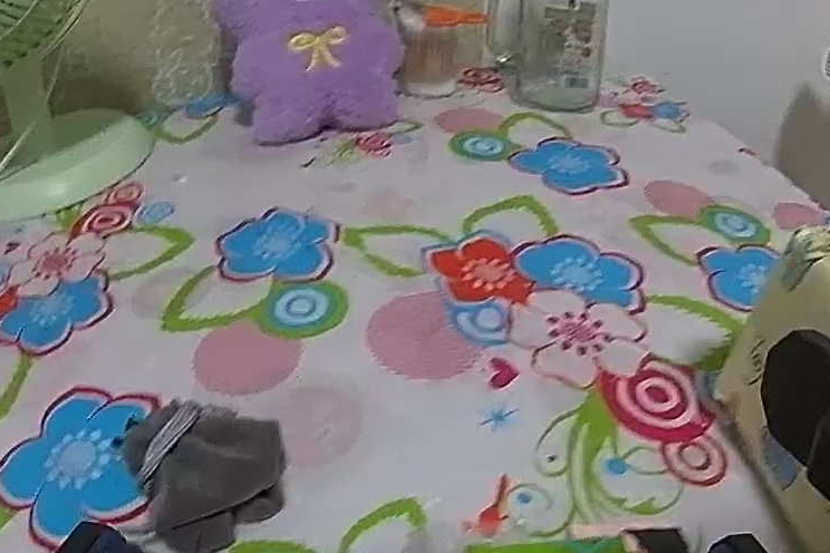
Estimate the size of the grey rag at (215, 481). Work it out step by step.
Real size: about 5.3 cm
Edge pixels: (187, 401), (234, 535)
Size in pixels = sqrt((234 - 187)^2 + (535 - 401)^2) = 142 px
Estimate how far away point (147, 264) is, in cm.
39.0
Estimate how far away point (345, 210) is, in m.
0.43
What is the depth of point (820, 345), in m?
0.09
